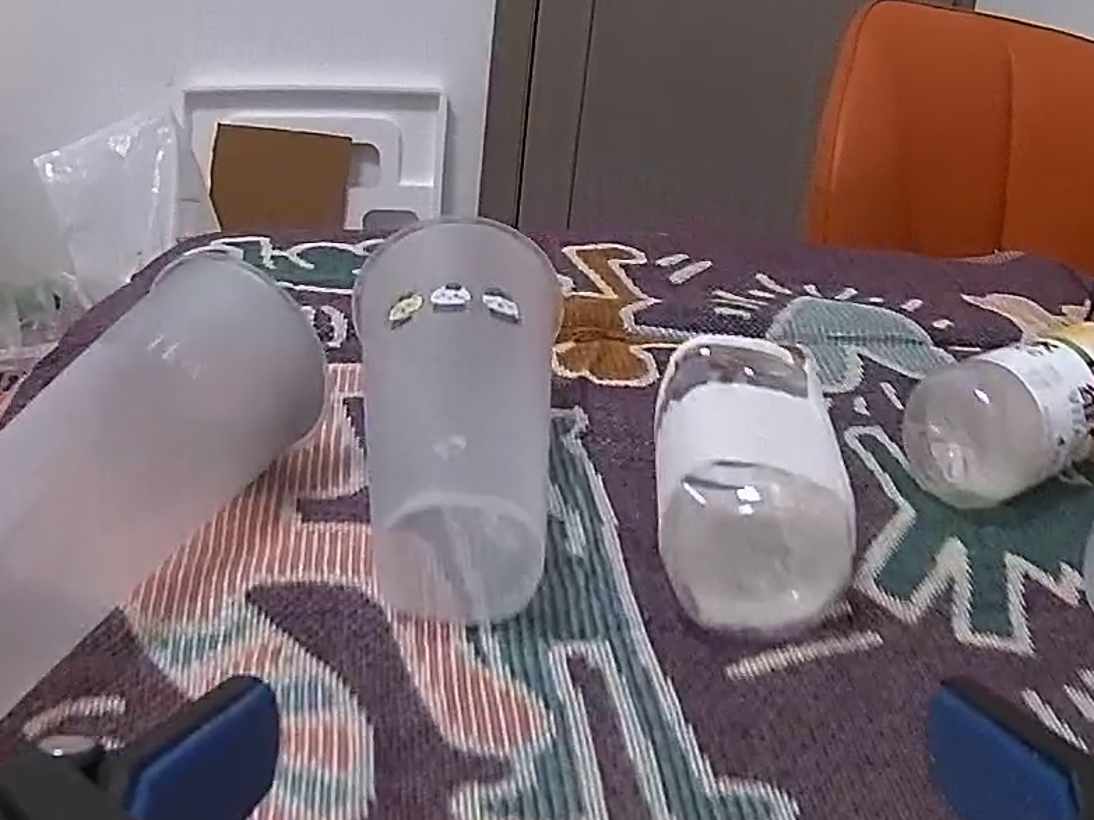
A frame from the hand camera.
> To put a marker next to the white-labelled bottle located at (750, 485) on the side nearest the yellow-labelled vitamin bottle located at (1030, 408), should it go on the left or right of the white-labelled bottle located at (750, 485) in the photo?
A) left
B) right
B
> Moving a pointer leftward across the image, is the white-labelled bottle located at (750, 485) reached after the yellow-labelled vitamin bottle located at (1030, 408)?
A) yes
B) no
A
